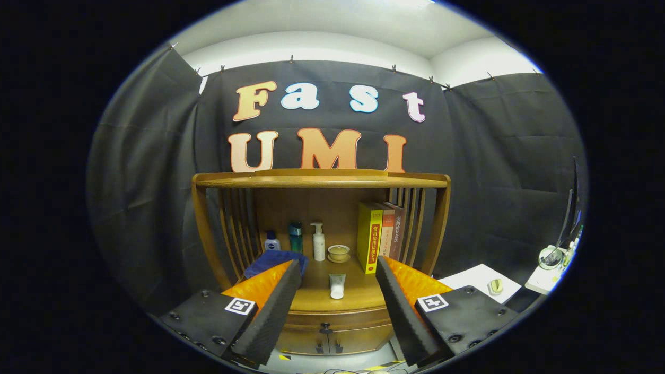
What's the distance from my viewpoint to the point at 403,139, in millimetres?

1038 mm

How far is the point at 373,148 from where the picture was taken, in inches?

40.0 in

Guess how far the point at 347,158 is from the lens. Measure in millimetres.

993 mm

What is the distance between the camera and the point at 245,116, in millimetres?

876 mm

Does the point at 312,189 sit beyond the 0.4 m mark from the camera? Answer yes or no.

yes

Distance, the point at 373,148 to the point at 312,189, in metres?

0.559 m

